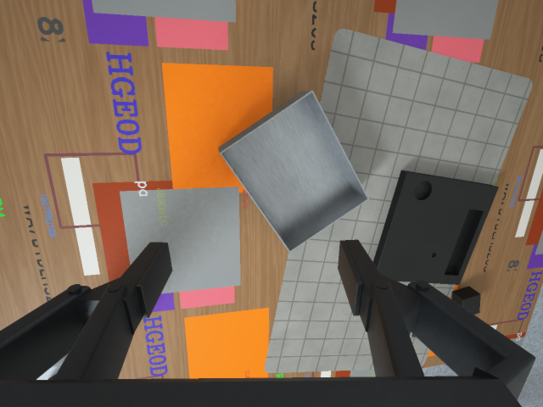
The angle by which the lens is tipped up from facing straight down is 22 deg.
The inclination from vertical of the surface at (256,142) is 90 deg.
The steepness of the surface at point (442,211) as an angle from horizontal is 0 deg.
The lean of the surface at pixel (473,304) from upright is 90 deg.
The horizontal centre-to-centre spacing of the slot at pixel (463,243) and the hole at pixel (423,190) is 15.3 centimeters.
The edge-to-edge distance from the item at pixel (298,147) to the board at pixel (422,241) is 7.3 centimeters.
